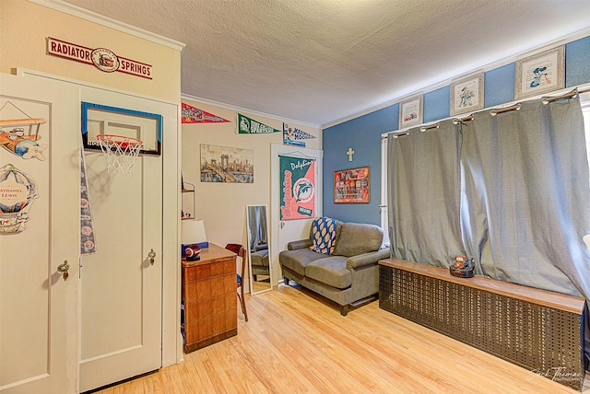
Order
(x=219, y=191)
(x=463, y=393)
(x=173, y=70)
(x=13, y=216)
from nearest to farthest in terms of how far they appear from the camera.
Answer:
(x=13, y=216)
(x=463, y=393)
(x=173, y=70)
(x=219, y=191)

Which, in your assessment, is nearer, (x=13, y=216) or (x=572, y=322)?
(x=13, y=216)

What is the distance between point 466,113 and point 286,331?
9.58 ft

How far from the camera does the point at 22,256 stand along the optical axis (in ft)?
4.66

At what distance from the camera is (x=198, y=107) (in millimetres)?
3178

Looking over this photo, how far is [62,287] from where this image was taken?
1511 mm

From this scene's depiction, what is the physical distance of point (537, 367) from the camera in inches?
73.5

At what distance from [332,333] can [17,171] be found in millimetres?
2678

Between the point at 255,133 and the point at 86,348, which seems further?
the point at 255,133

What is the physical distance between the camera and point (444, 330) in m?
2.42

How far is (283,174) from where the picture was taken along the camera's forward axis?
3.96 meters

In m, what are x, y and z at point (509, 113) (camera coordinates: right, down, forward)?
(1.95, -0.76, 2.25)

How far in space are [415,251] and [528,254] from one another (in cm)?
101

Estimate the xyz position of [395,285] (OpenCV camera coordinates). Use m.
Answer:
(1.16, 1.02, 2.85)

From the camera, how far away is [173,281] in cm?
199

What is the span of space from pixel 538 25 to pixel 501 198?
1.37m

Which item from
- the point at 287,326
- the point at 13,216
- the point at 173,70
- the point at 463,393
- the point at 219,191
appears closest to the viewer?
the point at 13,216

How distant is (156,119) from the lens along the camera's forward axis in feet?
6.26

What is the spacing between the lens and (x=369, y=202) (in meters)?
3.64

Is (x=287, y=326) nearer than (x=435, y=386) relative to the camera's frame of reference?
No

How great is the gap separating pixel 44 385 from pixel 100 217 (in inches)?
40.0

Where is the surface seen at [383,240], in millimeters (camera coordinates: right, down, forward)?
(1250, 615, 3475)

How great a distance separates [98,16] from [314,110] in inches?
100.0
